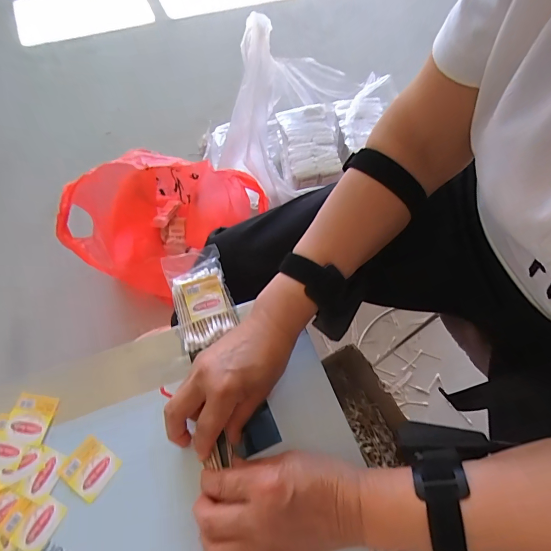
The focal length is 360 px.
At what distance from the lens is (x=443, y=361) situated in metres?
0.807

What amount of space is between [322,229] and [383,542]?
9.58 inches

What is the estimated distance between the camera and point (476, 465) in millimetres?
256

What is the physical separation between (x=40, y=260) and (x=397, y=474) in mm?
1438

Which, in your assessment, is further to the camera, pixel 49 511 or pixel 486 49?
pixel 49 511

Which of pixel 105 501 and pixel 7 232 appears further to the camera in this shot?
pixel 7 232

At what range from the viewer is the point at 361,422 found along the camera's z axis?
0.699 metres

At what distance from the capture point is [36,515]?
0.992ft

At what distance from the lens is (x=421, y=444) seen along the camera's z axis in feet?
0.968

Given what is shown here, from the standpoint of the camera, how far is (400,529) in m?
0.254

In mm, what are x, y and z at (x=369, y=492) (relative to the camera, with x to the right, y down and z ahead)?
(70, 162, 266)

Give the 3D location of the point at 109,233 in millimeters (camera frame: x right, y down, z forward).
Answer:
(-382, -97, 818)

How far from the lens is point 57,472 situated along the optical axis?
317 mm

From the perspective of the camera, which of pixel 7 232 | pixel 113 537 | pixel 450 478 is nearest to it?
pixel 450 478

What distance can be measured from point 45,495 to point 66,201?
0.605 meters

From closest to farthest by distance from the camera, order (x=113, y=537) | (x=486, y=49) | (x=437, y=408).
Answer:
(x=486, y=49) → (x=113, y=537) → (x=437, y=408)

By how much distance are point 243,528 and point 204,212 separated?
632 mm

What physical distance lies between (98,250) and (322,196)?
0.584m

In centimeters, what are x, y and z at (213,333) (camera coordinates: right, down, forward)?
(-6.4, 5.9, 36.5)

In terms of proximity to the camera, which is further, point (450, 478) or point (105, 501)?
point (105, 501)

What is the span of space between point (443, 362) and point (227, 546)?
686 mm

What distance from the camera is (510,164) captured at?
0.210 metres

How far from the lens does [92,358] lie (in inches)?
14.45
